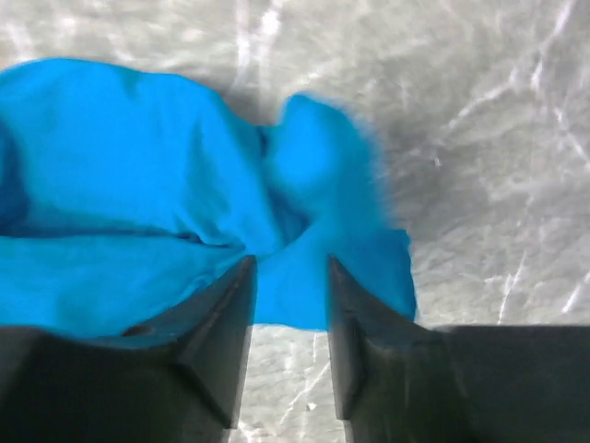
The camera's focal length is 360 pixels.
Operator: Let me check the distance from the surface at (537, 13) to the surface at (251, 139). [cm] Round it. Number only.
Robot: 23
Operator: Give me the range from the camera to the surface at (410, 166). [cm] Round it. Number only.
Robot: 30
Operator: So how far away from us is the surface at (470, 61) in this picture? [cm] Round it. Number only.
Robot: 28
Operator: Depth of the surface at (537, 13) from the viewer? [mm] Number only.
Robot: 260
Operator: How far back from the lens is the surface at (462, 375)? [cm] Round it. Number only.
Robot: 3
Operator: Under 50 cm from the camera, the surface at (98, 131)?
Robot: yes
